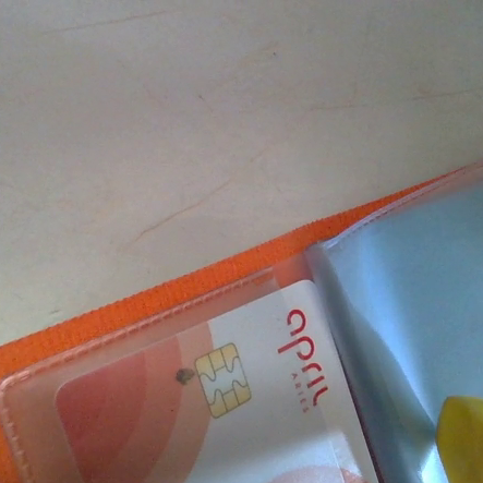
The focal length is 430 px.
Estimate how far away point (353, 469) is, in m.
0.096
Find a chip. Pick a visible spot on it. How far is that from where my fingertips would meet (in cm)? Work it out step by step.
Where the fingertips would meet: pixel (237, 420), depth ≈ 9.4 cm
Chip: pixel (224, 381), depth ≈ 9.2 cm
Forward = object depth − fingertip depth = 9.2 − 9.4 = -0.2 cm
Right of the fingertips ≈ -0.3 cm
Down from the fingertips ≈ -0.9 cm
Distance = √(forward² + right² + down²) = √((-0.2)² + (-0.3)² + (-0.9)²) = 1.0 cm
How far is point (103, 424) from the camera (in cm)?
8.6
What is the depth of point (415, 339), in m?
0.099
